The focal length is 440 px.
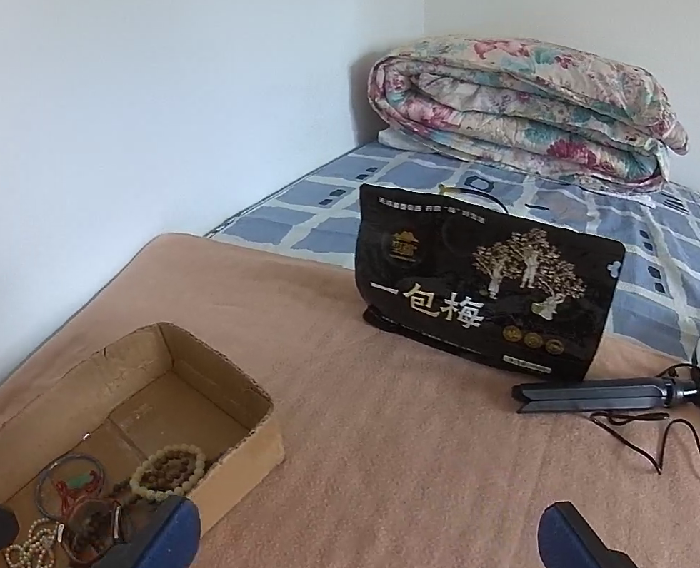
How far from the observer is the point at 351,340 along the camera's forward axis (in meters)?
0.436

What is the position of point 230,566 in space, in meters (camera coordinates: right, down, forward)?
(-0.084, 0.184, 0.241)

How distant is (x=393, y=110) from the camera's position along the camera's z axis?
0.989 m

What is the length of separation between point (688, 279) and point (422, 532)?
646mm

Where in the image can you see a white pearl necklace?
(35, 554)

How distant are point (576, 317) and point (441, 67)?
2.525 ft

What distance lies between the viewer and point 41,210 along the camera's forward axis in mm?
429

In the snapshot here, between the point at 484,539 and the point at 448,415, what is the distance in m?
0.116

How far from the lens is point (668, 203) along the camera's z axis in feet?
3.030

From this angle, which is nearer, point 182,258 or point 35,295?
point 35,295

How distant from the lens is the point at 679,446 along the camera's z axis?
11.96 inches

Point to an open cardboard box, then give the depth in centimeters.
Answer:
(249, 394), 30.8 centimeters

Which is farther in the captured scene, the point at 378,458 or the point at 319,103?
the point at 319,103

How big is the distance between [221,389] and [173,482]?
9.0 centimetres

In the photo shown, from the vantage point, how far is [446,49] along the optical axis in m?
0.878

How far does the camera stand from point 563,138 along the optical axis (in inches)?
34.64

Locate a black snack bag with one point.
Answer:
(488,301)

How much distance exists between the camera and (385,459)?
316mm

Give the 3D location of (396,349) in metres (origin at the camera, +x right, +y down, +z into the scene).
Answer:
(0.045, 0.063, 0.424)

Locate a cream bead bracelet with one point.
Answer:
[171, 469]

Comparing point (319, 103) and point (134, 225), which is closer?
point (134, 225)
